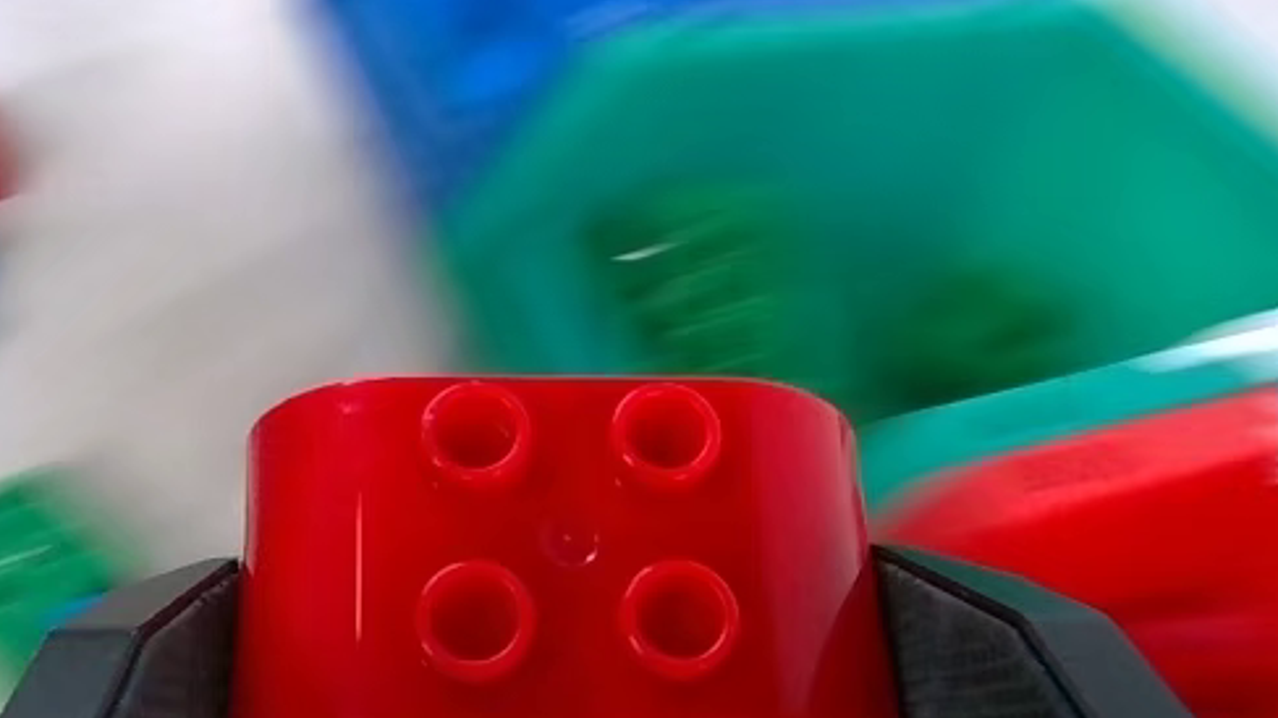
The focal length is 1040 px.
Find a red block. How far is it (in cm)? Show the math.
Pixel: (548, 567)
Edges: (244, 568), (862, 568)
Span in pixels = 862 - 244 = 618 px
Real span ~ 5.7 cm
Depth = focal length * real span / span in pixels = 1040 * 5.7 / 618 = 9.6 cm
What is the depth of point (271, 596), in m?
0.09
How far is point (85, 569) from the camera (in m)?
0.20
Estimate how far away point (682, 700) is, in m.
0.09
